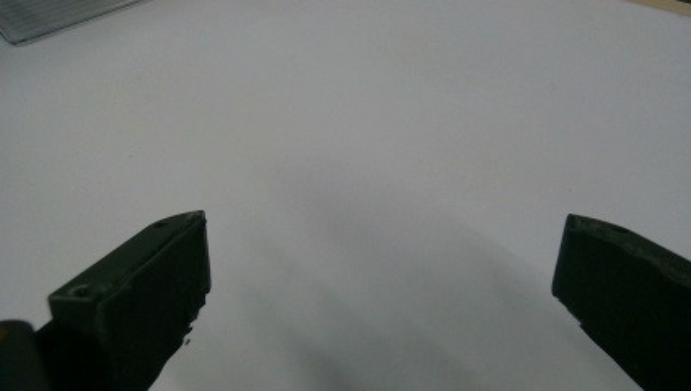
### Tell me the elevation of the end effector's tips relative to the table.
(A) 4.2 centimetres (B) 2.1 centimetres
A

